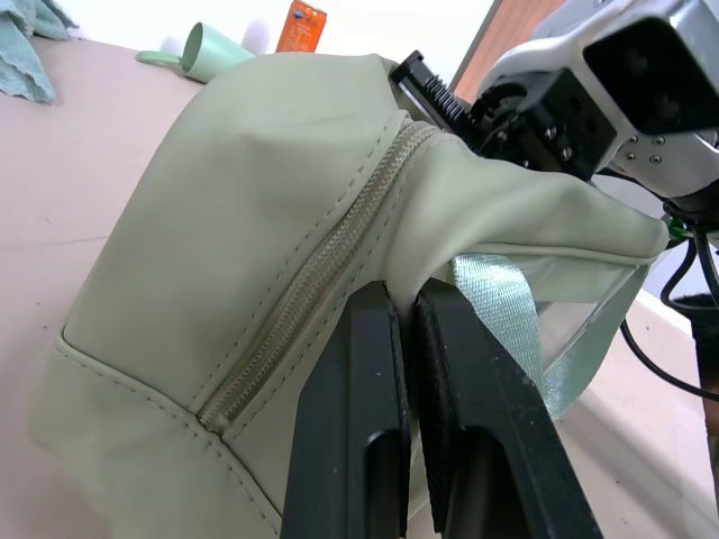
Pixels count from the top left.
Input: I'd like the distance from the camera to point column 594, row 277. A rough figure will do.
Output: around 14 centimetres
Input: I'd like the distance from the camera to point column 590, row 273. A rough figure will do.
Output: around 14 centimetres
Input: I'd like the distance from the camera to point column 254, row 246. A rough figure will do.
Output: around 11 centimetres
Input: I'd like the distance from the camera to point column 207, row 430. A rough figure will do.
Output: around 11 centimetres
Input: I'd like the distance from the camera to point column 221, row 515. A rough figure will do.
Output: around 11 centimetres
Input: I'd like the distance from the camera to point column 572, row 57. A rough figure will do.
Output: around 16 centimetres
